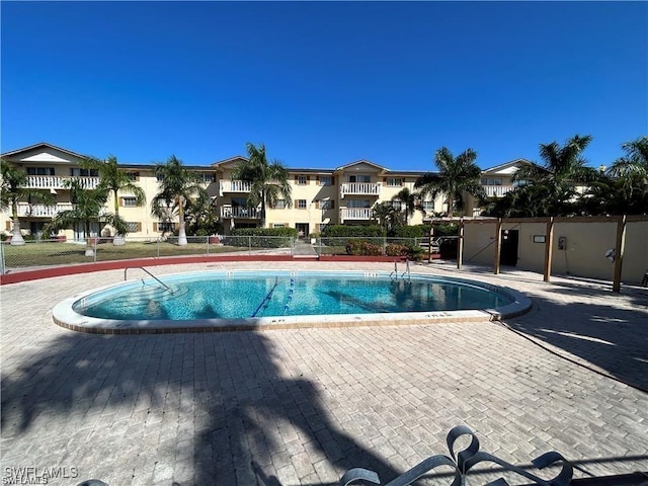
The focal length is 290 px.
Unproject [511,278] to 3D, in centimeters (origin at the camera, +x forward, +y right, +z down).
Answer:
(1301, 846, 162)

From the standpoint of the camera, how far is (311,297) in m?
11.3

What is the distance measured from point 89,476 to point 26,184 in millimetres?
36759

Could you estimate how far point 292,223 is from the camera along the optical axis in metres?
35.1

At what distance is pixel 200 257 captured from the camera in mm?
18281

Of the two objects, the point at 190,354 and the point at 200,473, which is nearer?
the point at 200,473

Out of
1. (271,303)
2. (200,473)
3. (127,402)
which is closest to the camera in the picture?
(200,473)

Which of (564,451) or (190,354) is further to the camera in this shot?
(190,354)

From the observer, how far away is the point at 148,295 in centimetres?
1093

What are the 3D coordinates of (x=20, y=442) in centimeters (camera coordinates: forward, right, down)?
(288, -302, 199)

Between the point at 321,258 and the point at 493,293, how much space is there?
10524 mm

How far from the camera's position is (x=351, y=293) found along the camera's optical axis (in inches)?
475

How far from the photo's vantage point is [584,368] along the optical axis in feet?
15.1

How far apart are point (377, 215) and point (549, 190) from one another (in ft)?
52.2

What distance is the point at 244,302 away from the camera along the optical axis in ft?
34.3

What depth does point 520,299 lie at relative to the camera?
340 inches

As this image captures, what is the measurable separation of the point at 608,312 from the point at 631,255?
22.2ft

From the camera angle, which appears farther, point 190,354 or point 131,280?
point 131,280

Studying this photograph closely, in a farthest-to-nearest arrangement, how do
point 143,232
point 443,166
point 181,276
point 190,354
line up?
point 143,232
point 443,166
point 181,276
point 190,354

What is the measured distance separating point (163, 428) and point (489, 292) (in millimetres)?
11772

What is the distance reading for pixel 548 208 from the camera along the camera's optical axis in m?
19.5

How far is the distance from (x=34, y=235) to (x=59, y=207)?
12.1ft

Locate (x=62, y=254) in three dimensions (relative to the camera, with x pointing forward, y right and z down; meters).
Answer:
(18.56, -16.83, 0.75)
